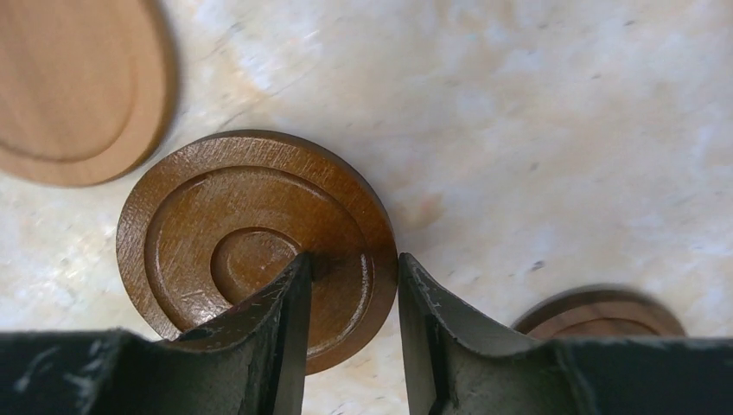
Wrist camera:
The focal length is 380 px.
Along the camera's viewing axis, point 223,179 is 0.134 m out.
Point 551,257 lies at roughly 0.156 m from the camera.
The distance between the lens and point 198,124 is 0.134 m.
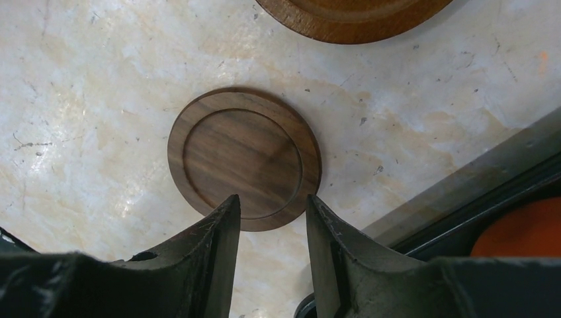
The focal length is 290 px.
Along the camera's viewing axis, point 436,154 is 0.150 m out.
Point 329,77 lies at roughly 0.142 m from the camera.
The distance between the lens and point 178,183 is 0.175 m.
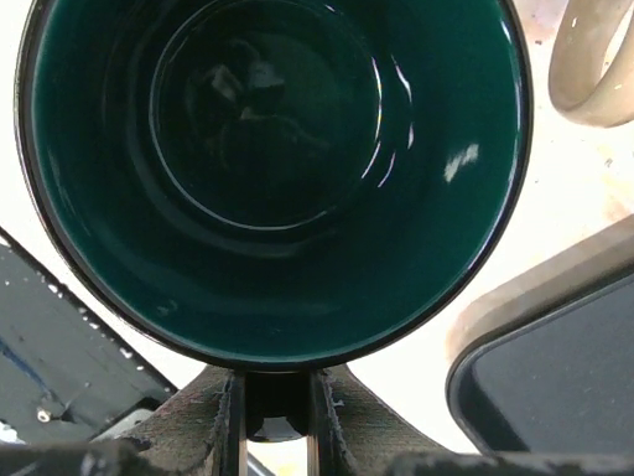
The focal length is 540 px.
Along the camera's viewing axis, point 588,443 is 0.289 m out.
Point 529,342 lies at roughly 0.265 m from the camera.
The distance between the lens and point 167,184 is 0.142 m.
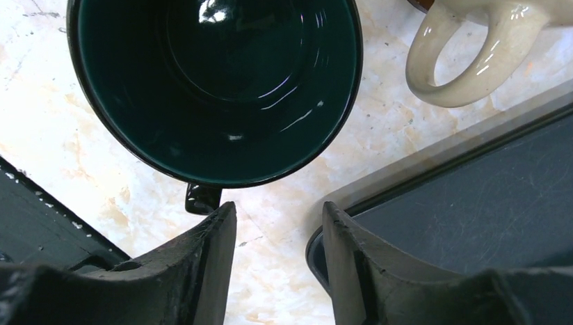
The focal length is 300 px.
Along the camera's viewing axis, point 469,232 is 0.277 m out.
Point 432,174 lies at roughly 0.211 m from the camera.
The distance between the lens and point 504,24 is 0.104 m.
